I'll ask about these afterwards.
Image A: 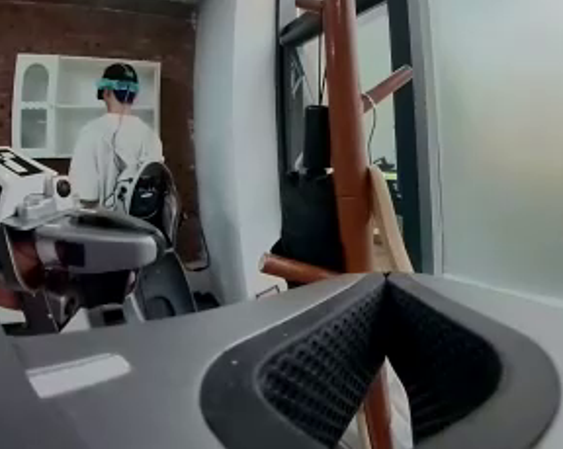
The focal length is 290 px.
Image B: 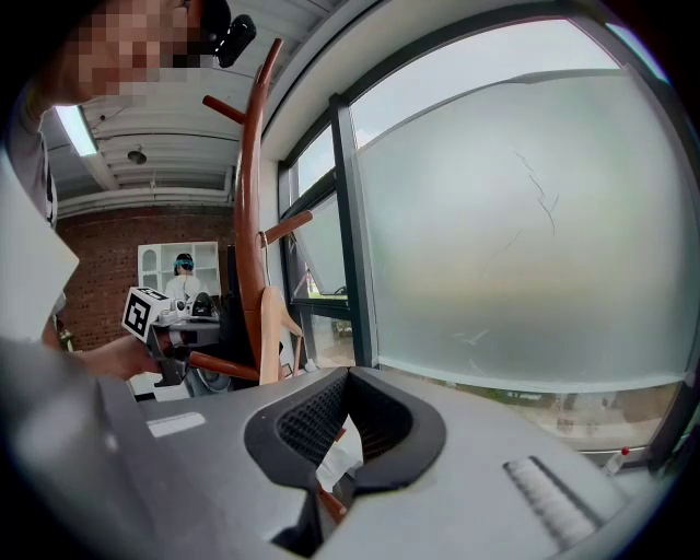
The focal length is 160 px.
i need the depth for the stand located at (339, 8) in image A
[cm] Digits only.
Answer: 22.9
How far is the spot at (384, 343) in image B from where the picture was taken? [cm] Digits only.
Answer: 89.6
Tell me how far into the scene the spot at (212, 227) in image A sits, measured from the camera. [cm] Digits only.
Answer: 224.0
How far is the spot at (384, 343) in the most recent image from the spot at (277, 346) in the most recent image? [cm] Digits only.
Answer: 82.9
